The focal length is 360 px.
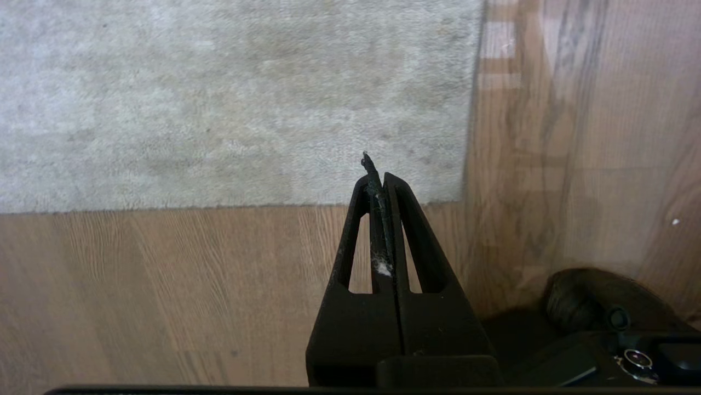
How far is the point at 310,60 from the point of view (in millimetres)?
429

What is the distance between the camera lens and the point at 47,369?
0.671 m

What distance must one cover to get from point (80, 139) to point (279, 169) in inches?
10.74

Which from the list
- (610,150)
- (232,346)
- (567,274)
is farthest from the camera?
(232,346)

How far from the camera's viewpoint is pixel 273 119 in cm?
45.9

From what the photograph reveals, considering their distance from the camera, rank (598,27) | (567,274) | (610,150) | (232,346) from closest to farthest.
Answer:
(598,27)
(610,150)
(567,274)
(232,346)

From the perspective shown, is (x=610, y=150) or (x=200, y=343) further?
(x=200, y=343)

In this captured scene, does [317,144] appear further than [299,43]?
Yes

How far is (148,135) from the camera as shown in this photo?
47.3 cm

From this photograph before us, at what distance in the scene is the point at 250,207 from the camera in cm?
51.6

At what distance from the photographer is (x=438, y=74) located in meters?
0.426

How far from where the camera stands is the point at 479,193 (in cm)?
50.3

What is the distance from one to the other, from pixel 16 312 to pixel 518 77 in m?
0.886

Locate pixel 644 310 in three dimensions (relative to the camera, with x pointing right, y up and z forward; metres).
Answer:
(0.387, -0.139, 0.464)

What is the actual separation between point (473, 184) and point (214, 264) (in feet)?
1.343

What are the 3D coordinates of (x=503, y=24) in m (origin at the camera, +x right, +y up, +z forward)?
(0.181, 0.212, 0.417)

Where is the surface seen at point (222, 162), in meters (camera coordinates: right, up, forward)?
(-0.175, 0.057, 0.484)

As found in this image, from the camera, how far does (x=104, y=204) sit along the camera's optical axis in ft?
1.702

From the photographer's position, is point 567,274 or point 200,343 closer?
point 567,274

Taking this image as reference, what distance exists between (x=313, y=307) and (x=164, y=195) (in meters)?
0.286

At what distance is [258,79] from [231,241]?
0.243 m

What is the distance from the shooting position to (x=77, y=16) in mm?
418

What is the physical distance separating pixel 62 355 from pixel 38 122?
0.446 metres
